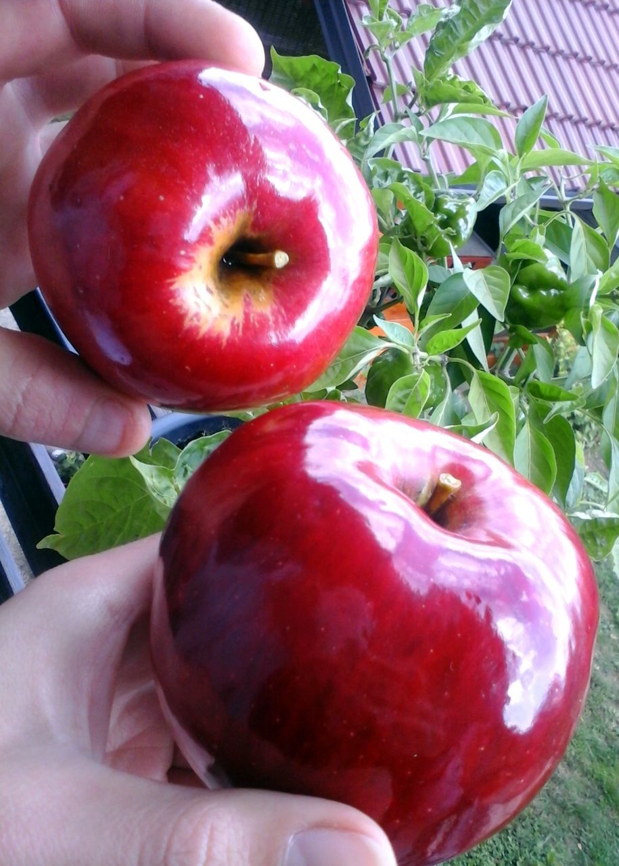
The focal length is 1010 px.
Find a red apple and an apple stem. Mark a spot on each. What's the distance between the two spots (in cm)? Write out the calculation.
Red apple: at (203, 237), depth ≈ 23.0 cm
Apple stem: at (260, 259), depth ≈ 24.3 cm
Gap across the image ≈ 1.3 cm
Depth gap = 24.3 − 23.0 = 1.3 cm
Total distance = √(gap across the image² + depth gap²) = √(1.3² + 1.3²) = 1.8 cm
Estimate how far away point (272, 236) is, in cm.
24.2
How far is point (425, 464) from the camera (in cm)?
23.6
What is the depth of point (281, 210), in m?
0.24
